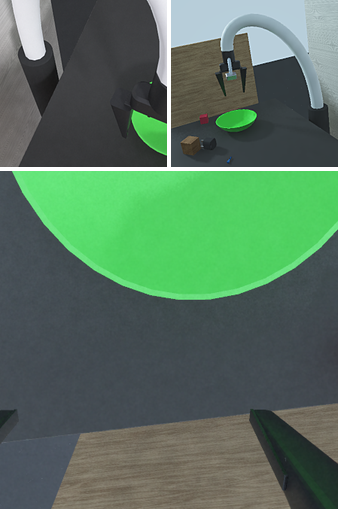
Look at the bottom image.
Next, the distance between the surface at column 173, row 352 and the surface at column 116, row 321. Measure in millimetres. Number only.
45
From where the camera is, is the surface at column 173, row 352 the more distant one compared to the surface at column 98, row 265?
Yes
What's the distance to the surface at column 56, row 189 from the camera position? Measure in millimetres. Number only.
158
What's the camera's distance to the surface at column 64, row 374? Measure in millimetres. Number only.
223
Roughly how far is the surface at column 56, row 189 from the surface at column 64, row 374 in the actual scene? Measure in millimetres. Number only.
121
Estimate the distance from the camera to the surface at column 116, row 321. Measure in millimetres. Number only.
211
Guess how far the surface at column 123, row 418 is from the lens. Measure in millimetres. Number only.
237
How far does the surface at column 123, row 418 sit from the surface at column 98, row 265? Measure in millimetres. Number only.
126
